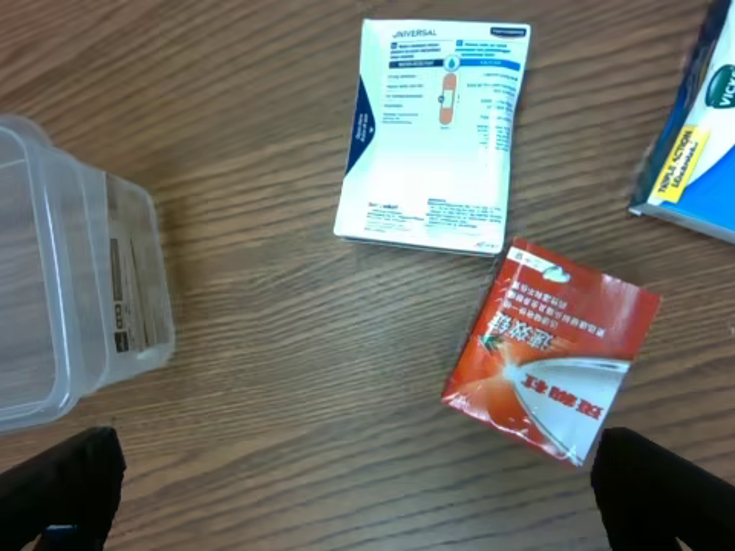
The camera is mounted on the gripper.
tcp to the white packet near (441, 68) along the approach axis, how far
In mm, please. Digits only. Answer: 183
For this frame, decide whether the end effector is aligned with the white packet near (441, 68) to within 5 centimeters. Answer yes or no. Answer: no
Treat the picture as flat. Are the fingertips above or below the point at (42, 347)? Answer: below
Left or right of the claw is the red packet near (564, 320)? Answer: right
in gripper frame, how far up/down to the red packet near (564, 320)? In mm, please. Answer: down: 43
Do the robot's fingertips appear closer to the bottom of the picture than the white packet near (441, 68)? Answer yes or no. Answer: yes
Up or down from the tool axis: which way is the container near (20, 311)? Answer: down
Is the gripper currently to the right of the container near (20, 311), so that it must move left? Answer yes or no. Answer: yes
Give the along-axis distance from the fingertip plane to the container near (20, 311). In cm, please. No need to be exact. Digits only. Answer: 21
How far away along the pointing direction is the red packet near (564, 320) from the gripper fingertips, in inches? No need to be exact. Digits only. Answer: 5
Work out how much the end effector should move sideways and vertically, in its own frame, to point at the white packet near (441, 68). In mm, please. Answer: right: 42, up: 62
